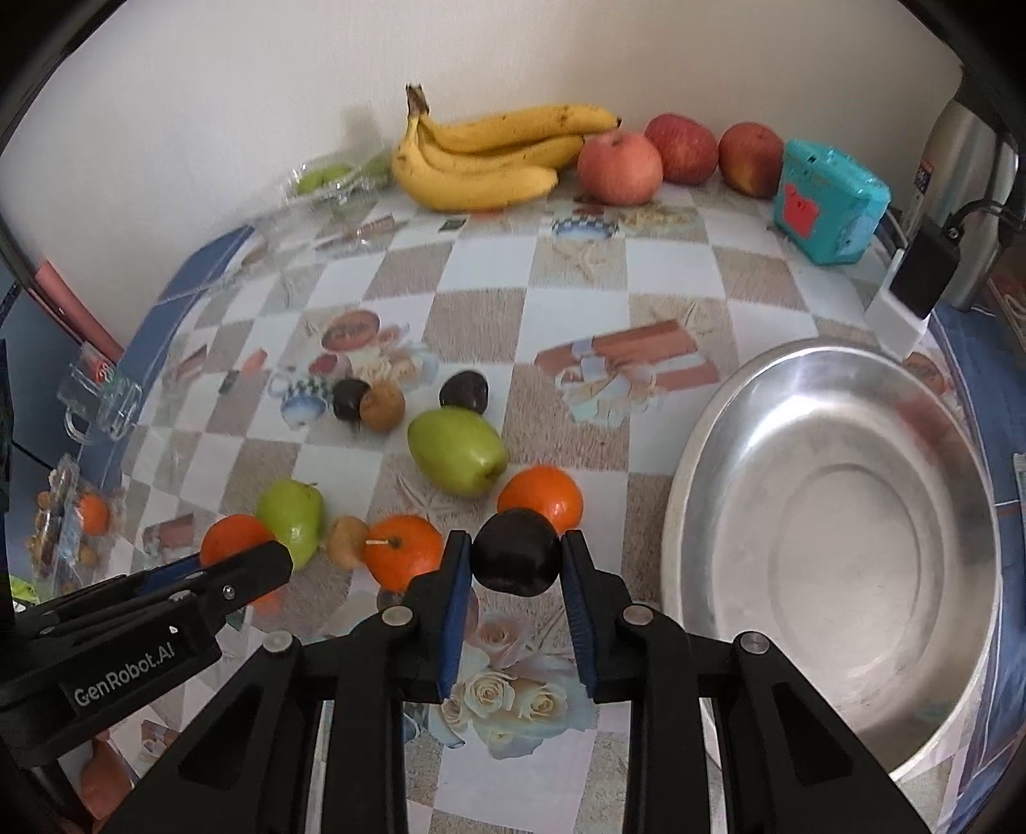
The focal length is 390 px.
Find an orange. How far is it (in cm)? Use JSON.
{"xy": [546, 491], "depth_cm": 15.7}
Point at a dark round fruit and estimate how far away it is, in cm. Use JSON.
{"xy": [514, 554], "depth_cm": 11.4}
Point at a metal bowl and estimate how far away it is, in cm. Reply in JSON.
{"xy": [832, 522], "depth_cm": 14.9}
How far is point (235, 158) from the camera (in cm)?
37.2
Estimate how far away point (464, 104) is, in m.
0.320
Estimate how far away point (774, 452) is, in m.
0.169
